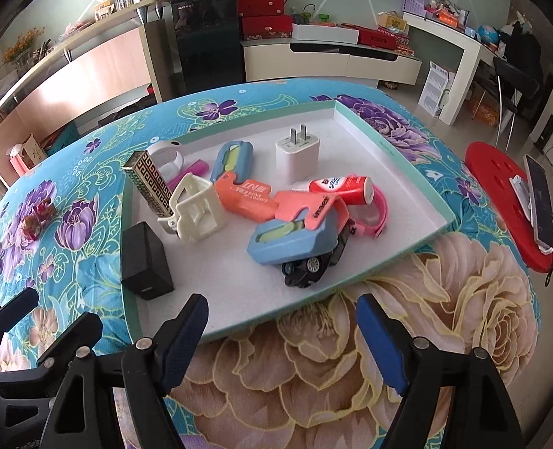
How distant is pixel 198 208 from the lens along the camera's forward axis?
17.6cm

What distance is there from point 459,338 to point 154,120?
0.508m

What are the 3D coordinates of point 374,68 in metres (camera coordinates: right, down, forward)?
(0.661, -1.076, 1.202)

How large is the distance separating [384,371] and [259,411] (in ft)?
0.344

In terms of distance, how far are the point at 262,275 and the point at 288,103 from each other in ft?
0.932

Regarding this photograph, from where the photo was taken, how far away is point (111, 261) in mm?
191

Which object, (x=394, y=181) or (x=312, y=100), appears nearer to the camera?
(x=394, y=181)

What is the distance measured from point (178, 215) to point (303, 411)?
172 millimetres

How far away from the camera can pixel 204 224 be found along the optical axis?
19.3cm

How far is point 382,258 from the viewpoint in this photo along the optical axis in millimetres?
183

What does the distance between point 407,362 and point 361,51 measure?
5.421 feet

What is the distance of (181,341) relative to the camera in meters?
0.075

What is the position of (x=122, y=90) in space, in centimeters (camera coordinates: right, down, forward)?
(-96.4, -85.4, 101.7)

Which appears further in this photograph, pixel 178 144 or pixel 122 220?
pixel 178 144

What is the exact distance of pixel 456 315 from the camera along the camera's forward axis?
0.481ft

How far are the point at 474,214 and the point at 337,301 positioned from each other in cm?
21.5

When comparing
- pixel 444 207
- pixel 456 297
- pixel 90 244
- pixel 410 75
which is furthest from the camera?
pixel 410 75

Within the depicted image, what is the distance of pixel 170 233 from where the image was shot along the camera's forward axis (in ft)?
0.607

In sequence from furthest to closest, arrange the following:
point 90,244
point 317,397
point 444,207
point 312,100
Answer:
point 312,100, point 90,244, point 444,207, point 317,397

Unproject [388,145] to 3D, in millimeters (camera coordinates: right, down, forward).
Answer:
(130, -94, 236)

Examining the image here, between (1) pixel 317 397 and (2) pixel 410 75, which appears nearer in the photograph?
(1) pixel 317 397

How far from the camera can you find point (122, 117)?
2.754ft

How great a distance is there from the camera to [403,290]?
165 mm
